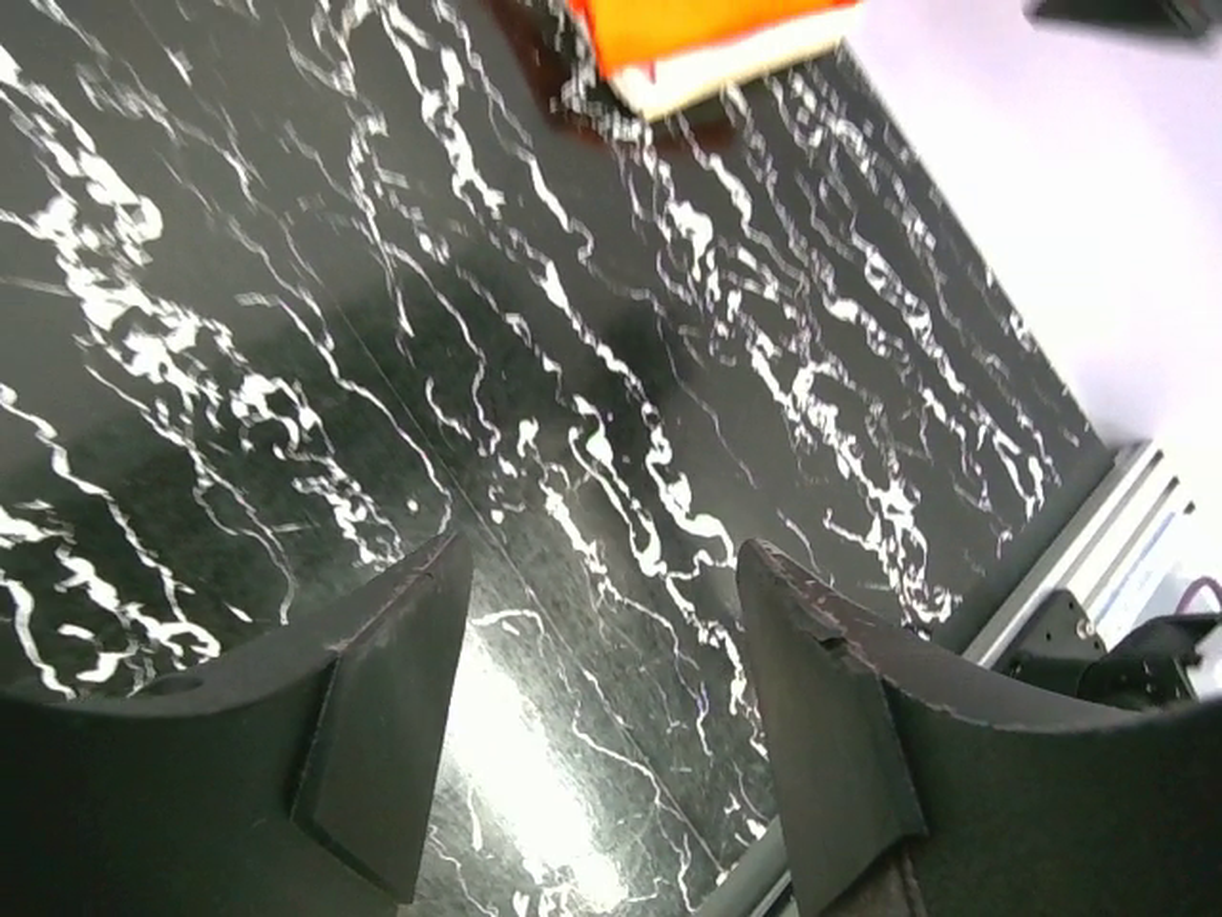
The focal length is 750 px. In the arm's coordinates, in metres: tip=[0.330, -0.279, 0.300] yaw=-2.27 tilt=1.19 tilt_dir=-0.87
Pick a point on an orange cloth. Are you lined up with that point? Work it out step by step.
Orange cloth: at (631, 29)
Where the gripper would land if it went straight down: (399, 635)
Error right in the picture ≈ 0.098 m
Error up in the picture ≈ 0.383 m
Picture right, in the arm's axes = (cos(yaw), sin(yaw)) = (cos(-2.27), sin(-2.27)) = (-0.644, -0.765)
Picture up, in the arm's axes = (-sin(yaw), cos(yaw)) = (0.765, -0.644)
Move = error right × picture right + error up × picture up = 0.098 × (-0.644, -0.765) + 0.383 × (0.765, -0.644) = (0.230, -0.322) m
Goal = tip + move = (0.330, -0.279) + (0.230, -0.322) = (0.560, -0.601) m
Length of the move = √(0.230² + (-0.322)²) = 0.396 m
Lined up (within 0.02 m)? 0.396 ≥ 0.02, so no
